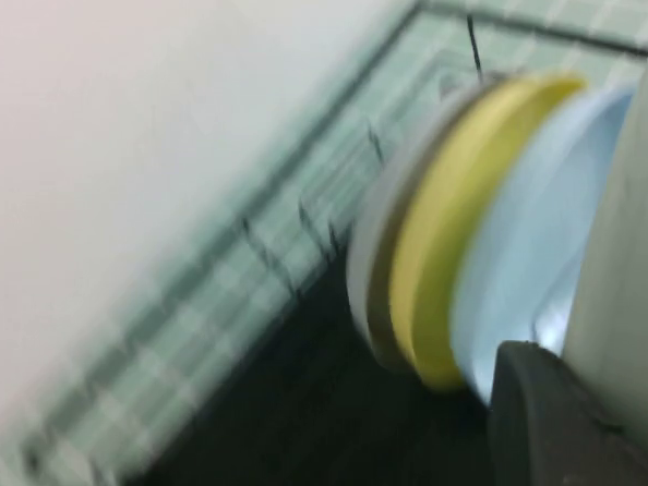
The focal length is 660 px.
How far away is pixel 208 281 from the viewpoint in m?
0.568

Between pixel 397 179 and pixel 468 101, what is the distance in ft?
0.171

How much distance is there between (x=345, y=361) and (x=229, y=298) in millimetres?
129

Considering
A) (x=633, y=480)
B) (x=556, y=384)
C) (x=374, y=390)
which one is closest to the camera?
(x=633, y=480)

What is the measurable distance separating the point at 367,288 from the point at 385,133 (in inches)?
10.33

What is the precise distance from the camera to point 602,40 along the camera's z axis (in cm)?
54.3

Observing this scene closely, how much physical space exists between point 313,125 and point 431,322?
1.047 ft

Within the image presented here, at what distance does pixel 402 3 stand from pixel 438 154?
1.258 ft

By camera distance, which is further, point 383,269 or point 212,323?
point 212,323

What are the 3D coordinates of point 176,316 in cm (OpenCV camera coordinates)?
(-12.6, 6.3, 56.2)

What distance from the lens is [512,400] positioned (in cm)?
10.0

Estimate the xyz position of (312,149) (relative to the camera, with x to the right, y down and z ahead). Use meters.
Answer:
(-0.011, -0.086, 0.606)

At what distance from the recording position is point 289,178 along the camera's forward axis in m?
0.598

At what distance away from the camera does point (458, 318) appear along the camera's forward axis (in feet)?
1.114

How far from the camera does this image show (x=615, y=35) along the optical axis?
21.29 inches

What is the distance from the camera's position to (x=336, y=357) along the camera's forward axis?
18.79 inches

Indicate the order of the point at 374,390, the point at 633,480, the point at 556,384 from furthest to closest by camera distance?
the point at 374,390, the point at 556,384, the point at 633,480

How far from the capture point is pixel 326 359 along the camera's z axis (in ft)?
1.574

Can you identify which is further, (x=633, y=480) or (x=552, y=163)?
(x=552, y=163)

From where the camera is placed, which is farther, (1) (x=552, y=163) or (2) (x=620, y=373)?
(1) (x=552, y=163)

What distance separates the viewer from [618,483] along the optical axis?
0.068 metres

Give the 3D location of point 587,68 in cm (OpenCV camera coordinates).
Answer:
(20.9, -13.9, 53.5)

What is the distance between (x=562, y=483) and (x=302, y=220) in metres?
0.499
